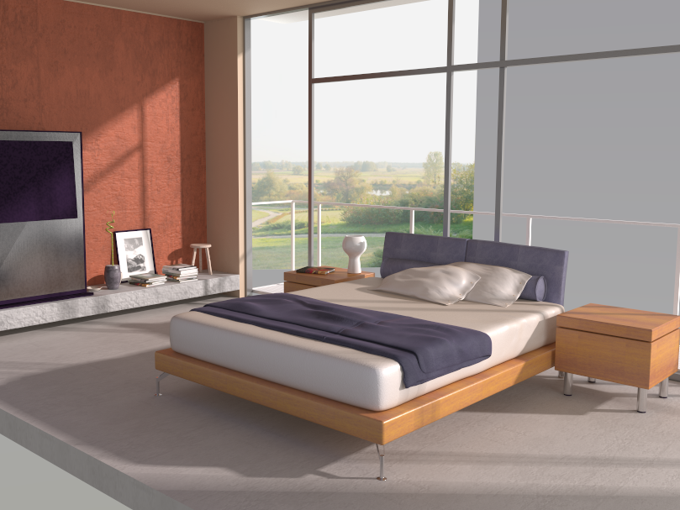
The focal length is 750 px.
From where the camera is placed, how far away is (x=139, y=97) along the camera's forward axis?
7.94m

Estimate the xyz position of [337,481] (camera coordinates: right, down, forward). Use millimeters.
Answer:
(-14, 1148, 3801)

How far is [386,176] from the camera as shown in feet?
85.0

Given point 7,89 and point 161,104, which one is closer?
point 7,89

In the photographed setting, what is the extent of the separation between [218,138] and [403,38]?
18.2 meters

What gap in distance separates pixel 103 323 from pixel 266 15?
144 inches

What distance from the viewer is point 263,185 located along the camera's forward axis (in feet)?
82.8

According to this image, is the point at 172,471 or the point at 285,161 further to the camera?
the point at 285,161

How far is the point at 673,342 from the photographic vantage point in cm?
508

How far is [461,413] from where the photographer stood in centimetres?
482

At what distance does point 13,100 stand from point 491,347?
199 inches

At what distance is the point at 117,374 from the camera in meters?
5.56

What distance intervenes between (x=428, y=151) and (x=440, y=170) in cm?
78

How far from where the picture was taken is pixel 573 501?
3638mm

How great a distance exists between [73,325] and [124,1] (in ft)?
10.7

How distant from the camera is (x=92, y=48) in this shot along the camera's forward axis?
294 inches

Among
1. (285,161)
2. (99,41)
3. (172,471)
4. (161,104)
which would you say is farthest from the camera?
(285,161)

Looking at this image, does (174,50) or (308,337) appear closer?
(308,337)

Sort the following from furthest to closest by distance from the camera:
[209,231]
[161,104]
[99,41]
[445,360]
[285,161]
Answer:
[285,161] → [209,231] → [161,104] → [99,41] → [445,360]

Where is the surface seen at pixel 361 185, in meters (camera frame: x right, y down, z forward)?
(0.75, -2.42, 25.80)

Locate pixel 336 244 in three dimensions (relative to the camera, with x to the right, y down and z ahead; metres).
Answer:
(-0.12, -0.35, 25.94)

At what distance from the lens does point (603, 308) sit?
5.36 metres

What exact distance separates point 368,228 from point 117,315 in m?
18.8
